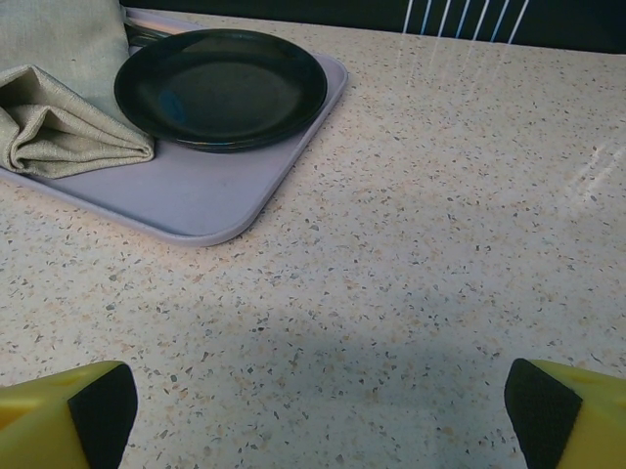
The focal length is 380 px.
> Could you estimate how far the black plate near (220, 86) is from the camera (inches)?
11.2 inches
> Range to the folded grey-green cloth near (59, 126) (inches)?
8.7 inches
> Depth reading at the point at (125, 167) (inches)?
9.5 inches
